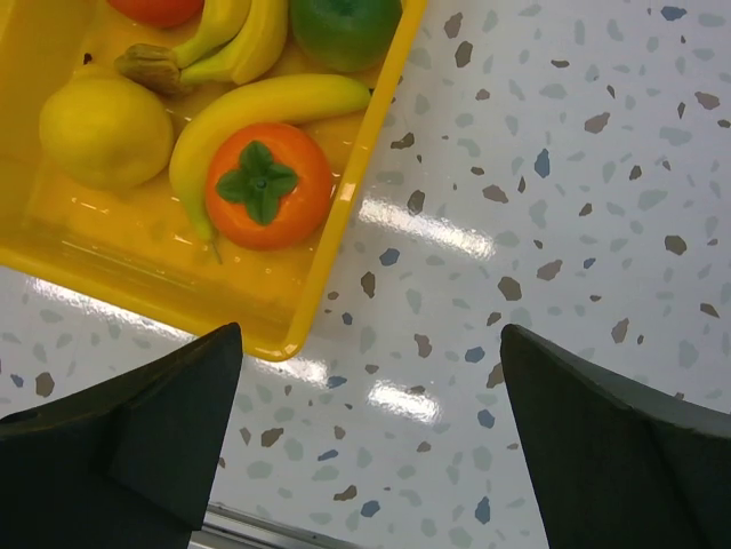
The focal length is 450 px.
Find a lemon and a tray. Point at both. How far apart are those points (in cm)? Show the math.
Lemon: at (105, 126), depth ≈ 27.1 cm
Tray: at (128, 251), depth ≈ 33.7 cm
Gap in the image plane ≈ 7.5 cm
Depth gap = 33.7 − 27.1 = 6.6 cm
Total distance = √(gap in the image plane² + depth gap²) = √(7.5² + 6.6²) = 10.0 cm
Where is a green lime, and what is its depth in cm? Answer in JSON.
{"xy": [346, 34], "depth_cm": 28.8}
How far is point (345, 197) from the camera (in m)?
0.279
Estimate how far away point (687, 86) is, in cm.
34.7
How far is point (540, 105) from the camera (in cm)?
34.4
